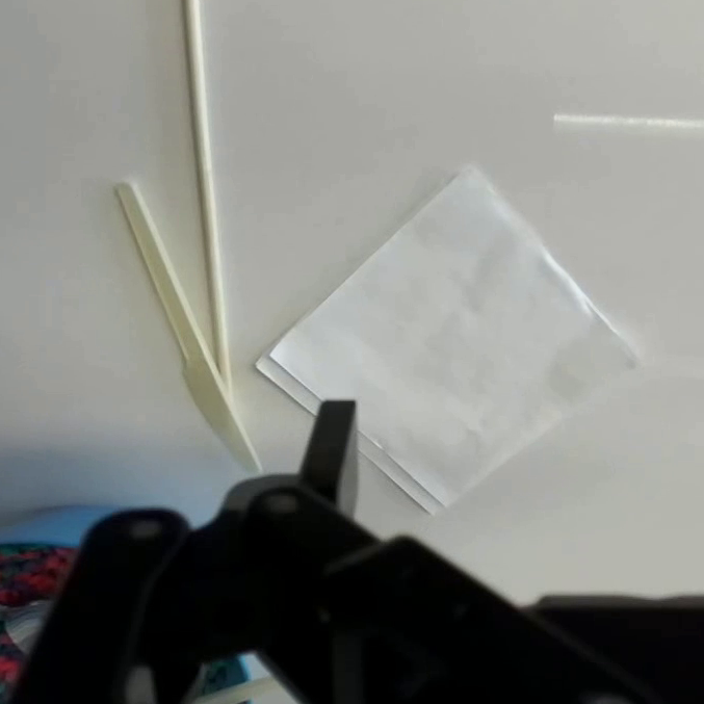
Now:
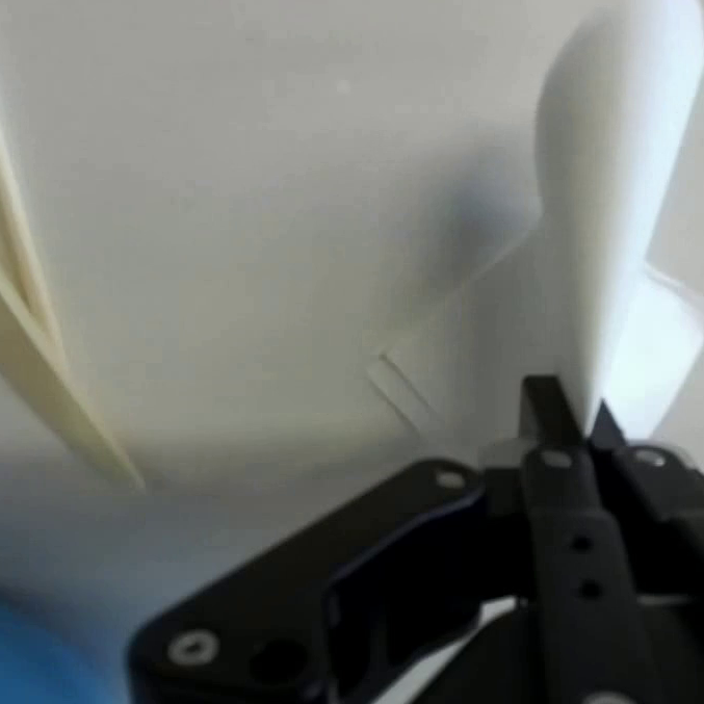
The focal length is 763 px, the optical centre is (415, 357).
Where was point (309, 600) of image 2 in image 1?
on the gripper
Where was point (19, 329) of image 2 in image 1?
[213, 384]
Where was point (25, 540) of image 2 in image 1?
[191, 494]
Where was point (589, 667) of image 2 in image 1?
on the gripper
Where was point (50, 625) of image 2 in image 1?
hidden
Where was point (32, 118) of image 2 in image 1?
[239, 286]
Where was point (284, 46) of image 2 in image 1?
[366, 264]
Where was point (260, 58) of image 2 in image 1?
[354, 269]
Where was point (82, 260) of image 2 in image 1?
[251, 352]
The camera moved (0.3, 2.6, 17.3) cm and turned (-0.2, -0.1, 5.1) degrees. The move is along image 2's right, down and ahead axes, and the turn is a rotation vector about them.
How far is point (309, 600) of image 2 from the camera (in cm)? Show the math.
In image 1: it moves with the camera, so can't triangulate
Estimated depth ≈ 9.3 cm
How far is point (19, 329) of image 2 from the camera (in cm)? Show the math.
In image 1: (213, 384)
Lens distortion: small
Corrected for the turn = (213, 384) rotated by (0.2, 0.1, -5.1) degrees = (218, 399)
Disparity in x = 218 - 19 = 199 px
Pixels from centre = 218 - 415 = -197 px
Depth = (focal length · move right - pixels from centre · move ahead) / disparity = (763 · 0.3 - (-197) · 17.3) / 199 = (228.9 - (-3408.1)) / 199 = 3637 / 199 = 18.3 cm
